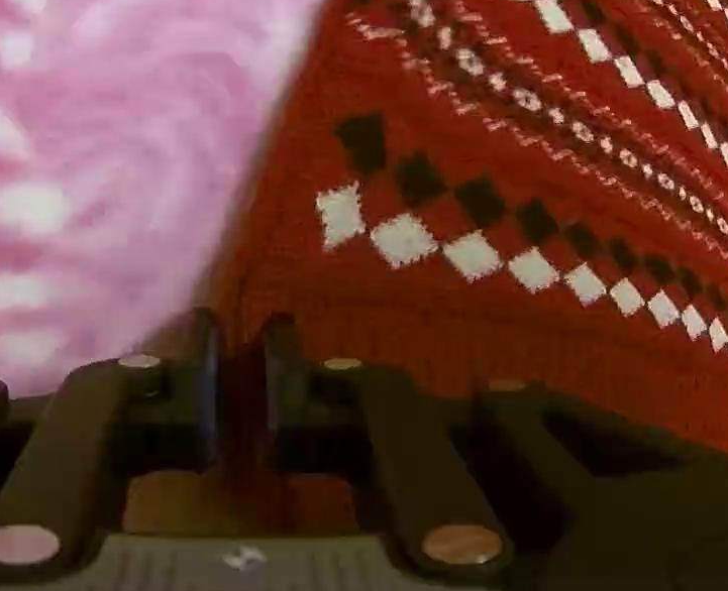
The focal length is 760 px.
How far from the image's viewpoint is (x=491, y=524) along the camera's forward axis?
71 millimetres

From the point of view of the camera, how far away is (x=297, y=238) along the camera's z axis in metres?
0.183

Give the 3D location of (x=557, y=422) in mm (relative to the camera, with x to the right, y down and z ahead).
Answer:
(25, 17, 95)

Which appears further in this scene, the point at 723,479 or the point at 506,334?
the point at 506,334

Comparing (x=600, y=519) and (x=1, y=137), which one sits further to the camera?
(x=1, y=137)

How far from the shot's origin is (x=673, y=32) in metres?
0.324

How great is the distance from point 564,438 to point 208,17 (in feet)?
0.453

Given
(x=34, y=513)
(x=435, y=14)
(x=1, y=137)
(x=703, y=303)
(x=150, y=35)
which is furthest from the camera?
(x=703, y=303)

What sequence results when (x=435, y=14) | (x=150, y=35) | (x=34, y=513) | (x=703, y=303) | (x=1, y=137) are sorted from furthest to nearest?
(x=703, y=303) > (x=435, y=14) > (x=150, y=35) > (x=1, y=137) > (x=34, y=513)

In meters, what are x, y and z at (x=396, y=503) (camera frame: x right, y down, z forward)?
(0.004, 0.021, 0.074)

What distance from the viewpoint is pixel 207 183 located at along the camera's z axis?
17.4 centimetres

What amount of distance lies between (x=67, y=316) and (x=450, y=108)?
126 mm

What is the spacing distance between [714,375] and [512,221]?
5.34 inches

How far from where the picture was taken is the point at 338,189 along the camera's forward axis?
192 mm

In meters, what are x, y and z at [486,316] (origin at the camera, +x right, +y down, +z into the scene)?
(0.035, 0.007, 0.218)

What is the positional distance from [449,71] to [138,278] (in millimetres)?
115

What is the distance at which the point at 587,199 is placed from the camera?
256 mm

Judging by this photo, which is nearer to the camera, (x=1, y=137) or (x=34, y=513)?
(x=34, y=513)

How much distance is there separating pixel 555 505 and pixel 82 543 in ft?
0.153

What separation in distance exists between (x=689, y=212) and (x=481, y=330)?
0.142 meters

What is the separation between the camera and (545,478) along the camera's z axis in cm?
7.9

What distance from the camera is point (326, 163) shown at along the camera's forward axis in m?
0.191

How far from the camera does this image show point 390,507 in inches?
2.94
